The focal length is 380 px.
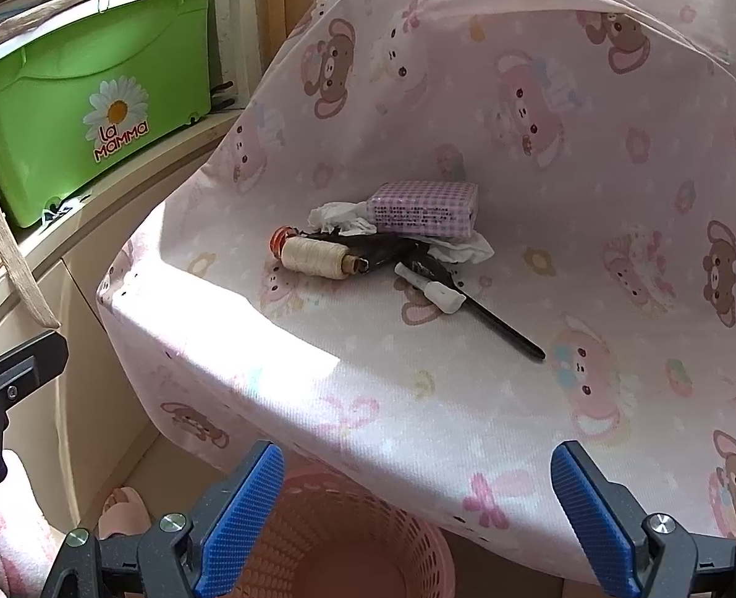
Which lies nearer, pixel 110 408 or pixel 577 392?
pixel 577 392

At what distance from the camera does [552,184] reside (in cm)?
25.1

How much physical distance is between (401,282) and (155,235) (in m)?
0.223

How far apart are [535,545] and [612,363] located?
0.396 feet

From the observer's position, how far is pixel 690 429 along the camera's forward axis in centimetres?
15.0

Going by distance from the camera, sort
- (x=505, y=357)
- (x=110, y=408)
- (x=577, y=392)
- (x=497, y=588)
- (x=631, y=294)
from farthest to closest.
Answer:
(x=110, y=408) > (x=497, y=588) > (x=631, y=294) > (x=505, y=357) > (x=577, y=392)

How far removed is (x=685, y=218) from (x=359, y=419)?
11.16 inches

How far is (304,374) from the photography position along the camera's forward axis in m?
0.203

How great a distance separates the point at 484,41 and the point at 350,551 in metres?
0.620

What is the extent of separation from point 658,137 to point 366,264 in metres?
0.229

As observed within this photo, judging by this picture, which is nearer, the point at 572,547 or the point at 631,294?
the point at 572,547

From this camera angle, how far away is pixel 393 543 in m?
0.431

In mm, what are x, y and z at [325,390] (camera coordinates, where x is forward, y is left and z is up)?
(193, 22, -47)

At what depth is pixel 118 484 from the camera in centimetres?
53.3

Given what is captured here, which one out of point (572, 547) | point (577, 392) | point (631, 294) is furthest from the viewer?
point (631, 294)

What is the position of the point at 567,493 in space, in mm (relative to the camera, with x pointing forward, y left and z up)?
(87, -56, -55)

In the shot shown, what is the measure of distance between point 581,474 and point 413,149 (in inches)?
11.04

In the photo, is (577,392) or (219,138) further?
(219,138)

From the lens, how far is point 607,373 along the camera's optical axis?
18.7 cm

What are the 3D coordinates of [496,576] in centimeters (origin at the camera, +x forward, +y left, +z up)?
(40.9, -17.2, -39.2)

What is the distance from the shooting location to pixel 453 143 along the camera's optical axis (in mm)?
282

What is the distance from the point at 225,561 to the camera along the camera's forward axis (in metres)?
0.069

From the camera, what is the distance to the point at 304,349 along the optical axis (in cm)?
21.5
